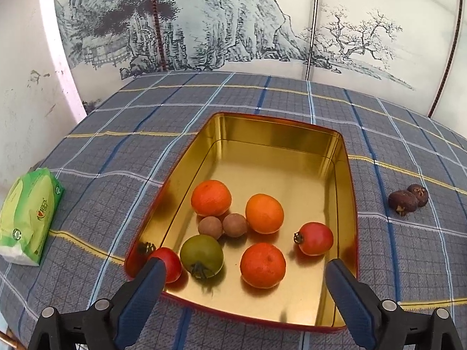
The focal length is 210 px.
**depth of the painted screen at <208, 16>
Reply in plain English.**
Close to 0.467 metres.

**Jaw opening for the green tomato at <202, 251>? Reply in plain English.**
My estimate is 0.035 metres.

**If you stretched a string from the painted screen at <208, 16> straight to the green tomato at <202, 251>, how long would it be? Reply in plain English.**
Best guess: 0.673 metres.

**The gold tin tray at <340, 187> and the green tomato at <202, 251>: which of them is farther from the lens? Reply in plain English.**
The gold tin tray, by depth.

